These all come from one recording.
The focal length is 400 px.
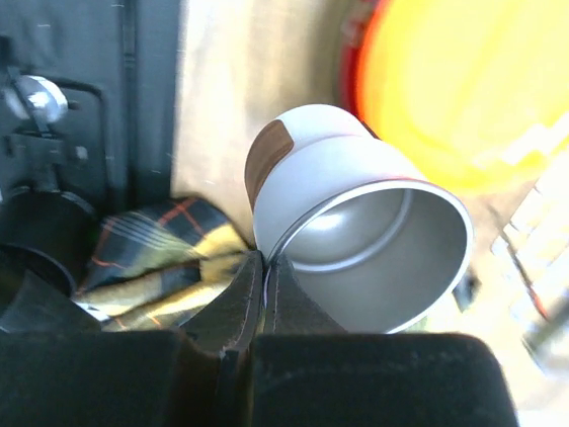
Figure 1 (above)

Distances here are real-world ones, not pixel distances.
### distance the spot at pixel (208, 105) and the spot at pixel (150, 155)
about 58 mm

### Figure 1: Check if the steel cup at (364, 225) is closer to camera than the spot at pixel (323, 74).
yes

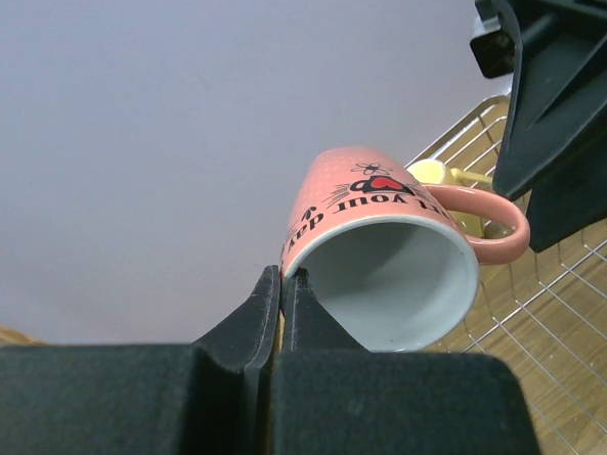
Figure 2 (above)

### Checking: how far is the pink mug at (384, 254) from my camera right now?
about 174 mm

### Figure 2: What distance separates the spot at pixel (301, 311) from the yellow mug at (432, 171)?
about 387 mm

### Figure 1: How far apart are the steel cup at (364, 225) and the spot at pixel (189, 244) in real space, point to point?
about 152 mm

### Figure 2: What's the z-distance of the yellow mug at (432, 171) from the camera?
about 448 mm

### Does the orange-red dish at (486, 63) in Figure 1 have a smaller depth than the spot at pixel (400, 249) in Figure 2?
no

